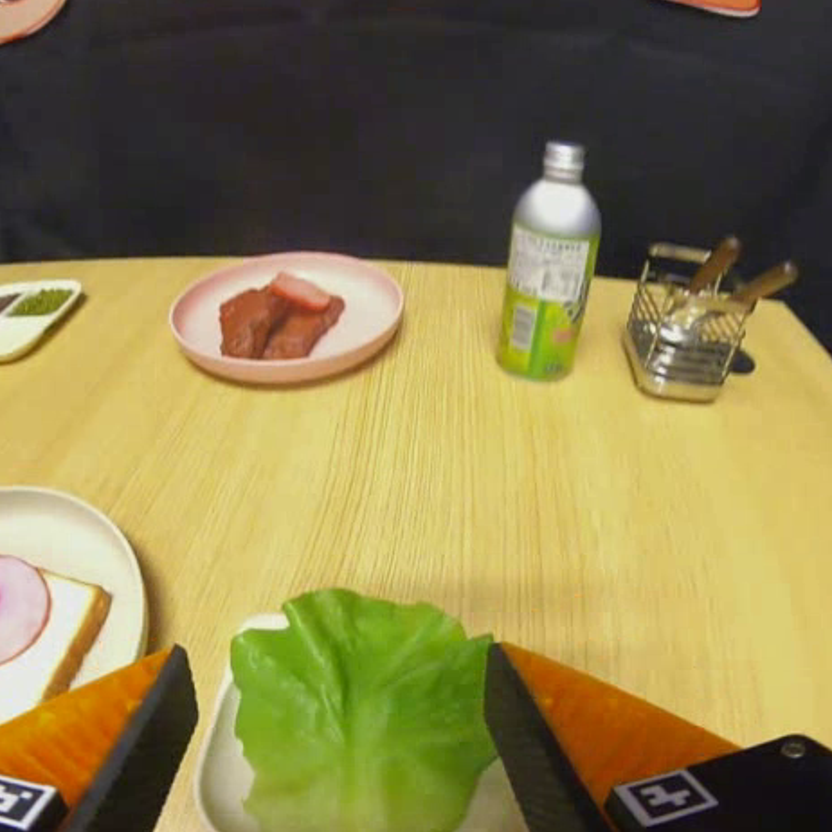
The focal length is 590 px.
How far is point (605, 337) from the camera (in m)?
0.496
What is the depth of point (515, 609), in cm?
27.4
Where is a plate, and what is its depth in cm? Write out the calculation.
Pixel: (341, 272)
Opposite edges: (170, 318), (400, 318)
Apparent size = 400 - 170 = 230 px
Real size ~ 20.7 cm
Depth = focal length * real size / apparent size = 590 * 20.7 / 230 = 53.1 cm
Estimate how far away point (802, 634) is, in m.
0.233
